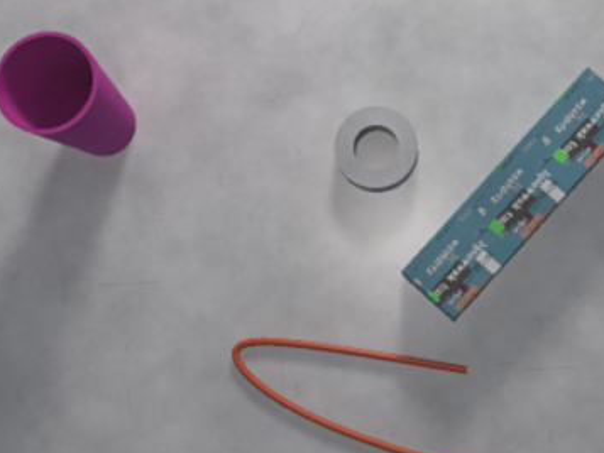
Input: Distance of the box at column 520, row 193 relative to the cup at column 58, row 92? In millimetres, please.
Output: 330
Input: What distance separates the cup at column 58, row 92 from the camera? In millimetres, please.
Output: 724
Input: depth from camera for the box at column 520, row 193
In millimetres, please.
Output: 668
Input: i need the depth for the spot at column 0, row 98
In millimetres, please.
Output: 655
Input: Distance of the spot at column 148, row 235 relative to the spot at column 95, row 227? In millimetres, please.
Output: 40
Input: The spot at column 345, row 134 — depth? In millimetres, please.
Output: 712
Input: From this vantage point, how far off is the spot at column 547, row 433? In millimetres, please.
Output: 680
